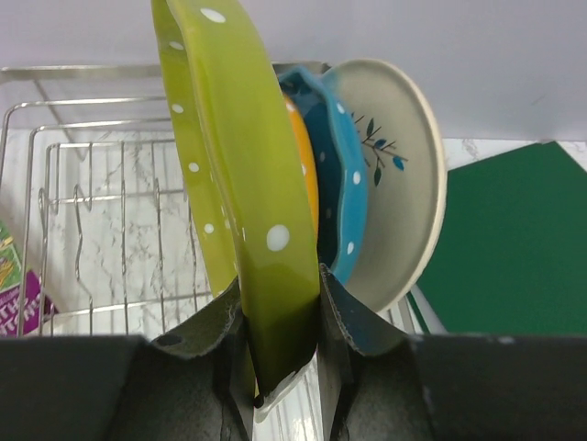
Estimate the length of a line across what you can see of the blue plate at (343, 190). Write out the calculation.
True size ≈ 13.5 cm
Edge pixels: (310, 72), (354, 265)
Apparent size = √((354 - 310)² + (265 - 72)²) = 198 px
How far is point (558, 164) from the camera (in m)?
0.481
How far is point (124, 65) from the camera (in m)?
0.311
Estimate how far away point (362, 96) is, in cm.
27.4
